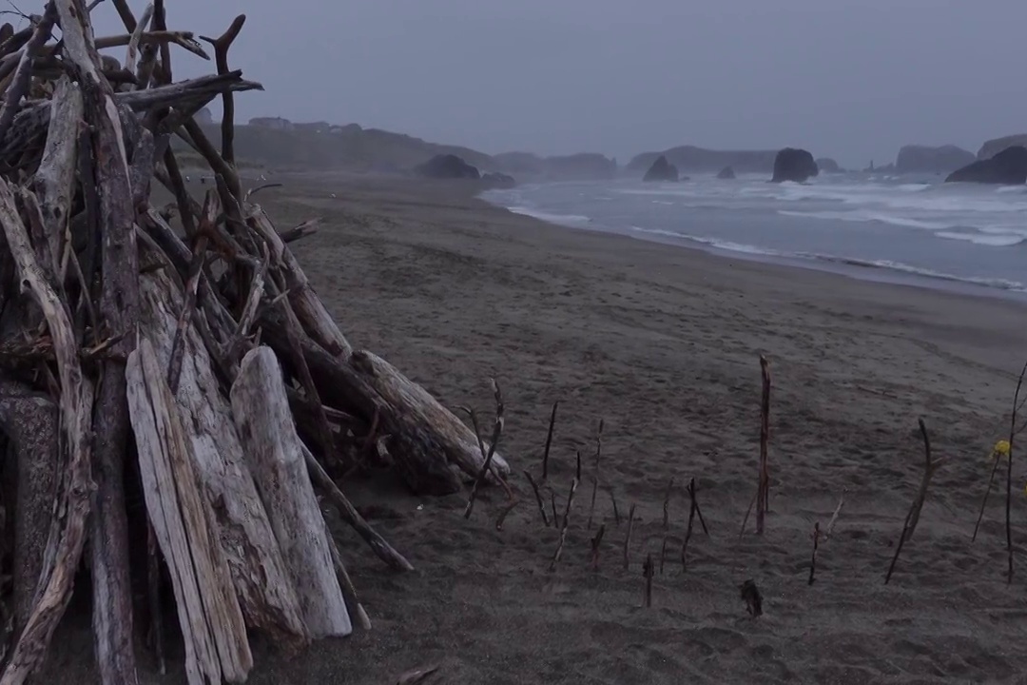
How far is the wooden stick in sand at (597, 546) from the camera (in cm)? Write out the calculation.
Edges: (603, 524), (594, 570)
True size ≈ 17.7 cm
Apparent size = √((603 - 594)² + (570 - 524)²) = 47 px
Focal length ≈ 1000 px
Depth = focal length × true size / apparent size = 1000 × 17.7 / 47 = 376.6 cm
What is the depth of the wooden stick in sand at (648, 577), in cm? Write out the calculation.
Edges: (648, 554), (648, 607)
True size ≈ 18.3 cm
Apparent size = 607 - 554 = 53 px
Depth = focal length × true size / apparent size = 1000 × 18.3 / 53 = 345.3 cm
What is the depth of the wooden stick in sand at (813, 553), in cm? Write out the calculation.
Edges: (818, 521), (809, 585)
True size ≈ 24.3 cm
Apparent size = √((818 - 809)² + (585 - 521)²) = 65 px
Depth = focal length × true size / apparent size = 1000 × 24.3 / 65 = 373.8 cm
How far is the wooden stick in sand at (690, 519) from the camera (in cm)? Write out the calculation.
Edges: (694, 477), (686, 570)
True size ≈ 35.4 cm
Apparent size = √((694 - 686)² + (570 - 477)²) = 93 px
Depth = focal length × true size / apparent size = 1000 × 35.4 / 93 = 380.6 cm
